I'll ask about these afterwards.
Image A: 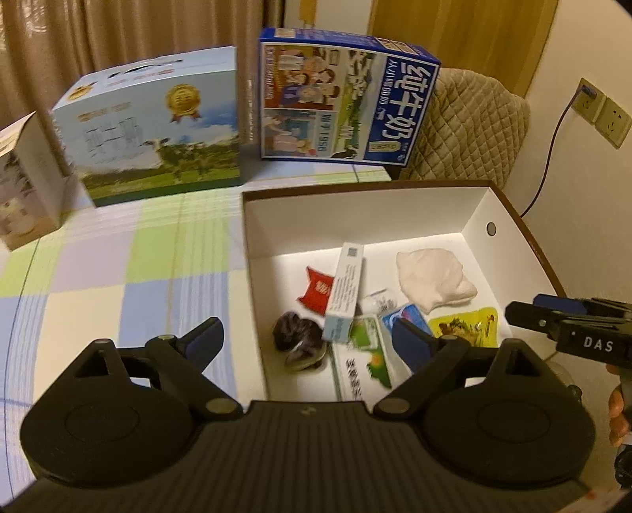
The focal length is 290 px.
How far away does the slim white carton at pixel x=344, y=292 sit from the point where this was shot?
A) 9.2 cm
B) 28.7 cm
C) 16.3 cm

B

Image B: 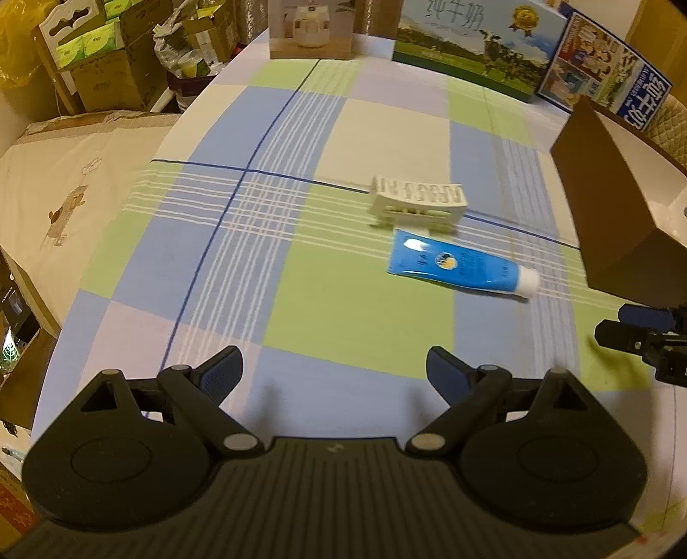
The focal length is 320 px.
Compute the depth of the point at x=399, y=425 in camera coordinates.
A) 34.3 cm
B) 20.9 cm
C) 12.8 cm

B

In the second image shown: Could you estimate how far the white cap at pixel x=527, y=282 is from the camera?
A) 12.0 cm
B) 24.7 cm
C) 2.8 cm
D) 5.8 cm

B

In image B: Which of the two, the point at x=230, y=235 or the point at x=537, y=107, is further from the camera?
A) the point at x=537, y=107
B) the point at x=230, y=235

A

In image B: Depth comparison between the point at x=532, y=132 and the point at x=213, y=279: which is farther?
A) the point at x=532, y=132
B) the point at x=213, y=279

A

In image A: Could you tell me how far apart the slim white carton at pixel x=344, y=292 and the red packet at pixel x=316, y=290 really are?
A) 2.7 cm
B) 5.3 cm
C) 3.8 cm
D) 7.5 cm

B

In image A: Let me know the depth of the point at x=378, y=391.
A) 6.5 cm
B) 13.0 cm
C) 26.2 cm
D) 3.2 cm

C

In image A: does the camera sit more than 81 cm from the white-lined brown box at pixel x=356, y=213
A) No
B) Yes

A

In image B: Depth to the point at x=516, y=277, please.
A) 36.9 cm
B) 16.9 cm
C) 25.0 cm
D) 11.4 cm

C

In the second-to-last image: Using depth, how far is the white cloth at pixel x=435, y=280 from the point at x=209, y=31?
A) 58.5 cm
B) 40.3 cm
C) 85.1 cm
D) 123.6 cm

D

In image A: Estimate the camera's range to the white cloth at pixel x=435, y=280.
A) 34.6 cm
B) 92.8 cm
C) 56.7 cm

A

